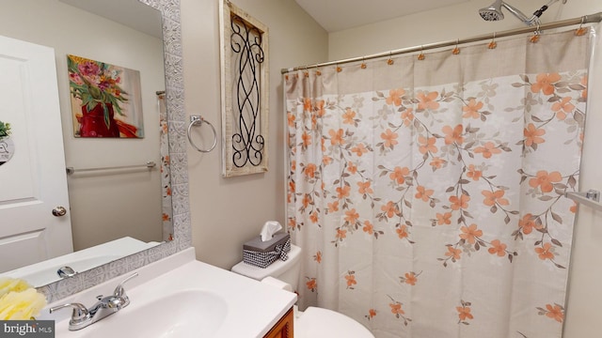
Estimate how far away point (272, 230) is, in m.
1.485
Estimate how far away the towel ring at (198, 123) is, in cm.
111.4
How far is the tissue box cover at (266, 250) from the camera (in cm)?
136.7
